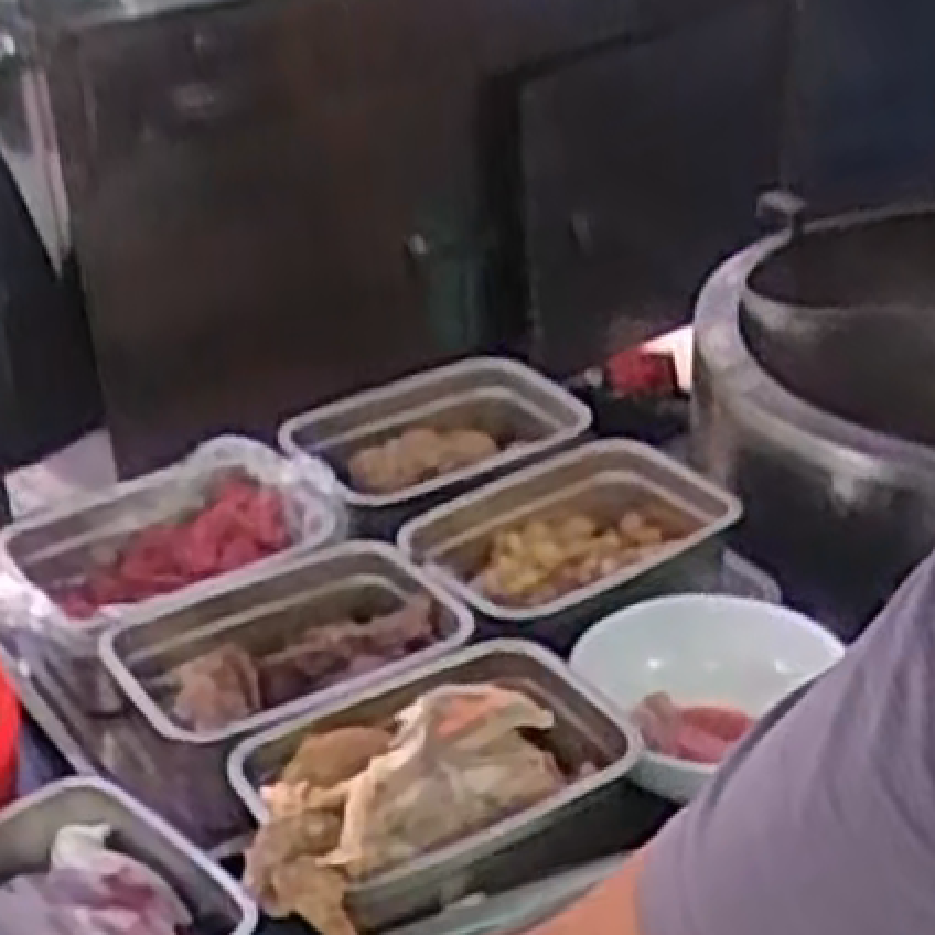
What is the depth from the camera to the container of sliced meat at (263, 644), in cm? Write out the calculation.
Opposite edges: (123, 701), (430, 577)
Real size parallel to the image plane ≈ 21.2 cm
Size in pixels = √((430 − 123)² + (701 − 577)²) = 331 px
Focal length ≈ 1690 px
Distance = focal length × real size ÷ size in pixels = 1690 × 21.2 ÷ 331 = 108.2 cm
